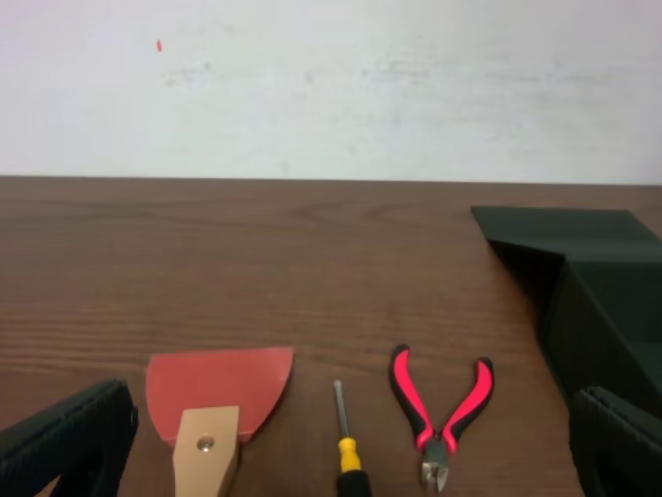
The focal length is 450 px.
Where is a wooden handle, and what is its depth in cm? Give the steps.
Pixel: (206, 446)
Edges: (174, 451), (237, 451)
Size in pixels = 237 - 174 = 63 px
Physical size ≈ 3.5 cm
Distance from the camera = focal length × physical size / size in pixels = 450 × 3.5 / 63 = 25.0 cm
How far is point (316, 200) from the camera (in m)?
0.576
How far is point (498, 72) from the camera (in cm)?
59.4
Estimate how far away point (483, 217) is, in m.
0.539
